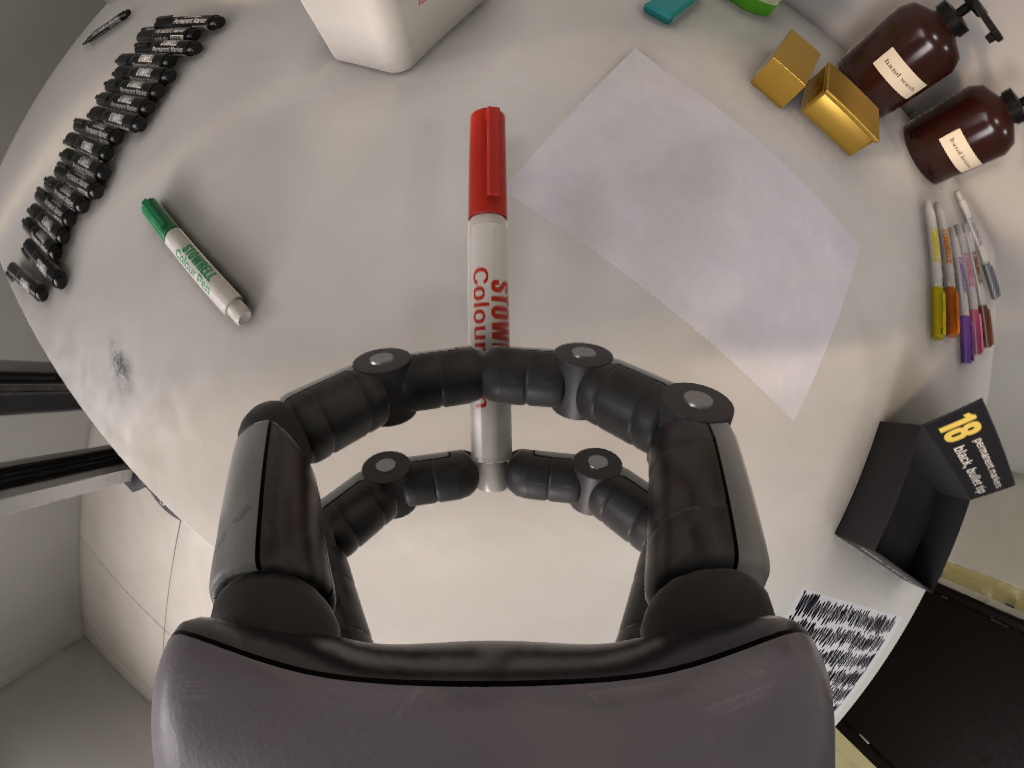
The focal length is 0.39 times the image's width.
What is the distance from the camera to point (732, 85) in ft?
0.63

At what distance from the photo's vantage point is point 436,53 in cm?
18.3

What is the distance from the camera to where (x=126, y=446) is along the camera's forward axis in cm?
17.6

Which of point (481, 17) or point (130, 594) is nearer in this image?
point (481, 17)

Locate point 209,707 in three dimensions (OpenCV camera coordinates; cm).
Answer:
(-2.7, 2.9, 1.9)

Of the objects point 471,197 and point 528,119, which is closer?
point 471,197

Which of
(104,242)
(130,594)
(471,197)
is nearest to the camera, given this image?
(471,197)

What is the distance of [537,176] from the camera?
186 millimetres

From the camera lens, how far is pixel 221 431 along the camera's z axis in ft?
0.59

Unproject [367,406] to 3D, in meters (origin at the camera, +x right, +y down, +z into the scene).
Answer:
(-0.035, 0.005, 0.090)

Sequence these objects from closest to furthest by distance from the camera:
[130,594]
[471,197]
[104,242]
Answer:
[471,197] → [104,242] → [130,594]

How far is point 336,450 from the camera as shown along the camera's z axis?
0.09 metres

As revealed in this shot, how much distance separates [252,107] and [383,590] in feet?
1.03

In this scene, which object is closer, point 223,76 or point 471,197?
point 471,197

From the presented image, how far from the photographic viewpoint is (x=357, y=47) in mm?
161

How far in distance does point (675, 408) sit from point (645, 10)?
0.30 metres

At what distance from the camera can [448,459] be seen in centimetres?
12.2

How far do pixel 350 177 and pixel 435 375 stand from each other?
153mm

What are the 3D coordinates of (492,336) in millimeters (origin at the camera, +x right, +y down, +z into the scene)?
(-6, -15, 122)

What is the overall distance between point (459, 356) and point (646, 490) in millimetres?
66

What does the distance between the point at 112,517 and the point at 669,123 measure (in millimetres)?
1866

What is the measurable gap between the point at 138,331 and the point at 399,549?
0.22 m

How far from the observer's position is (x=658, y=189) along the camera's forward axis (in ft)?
0.62
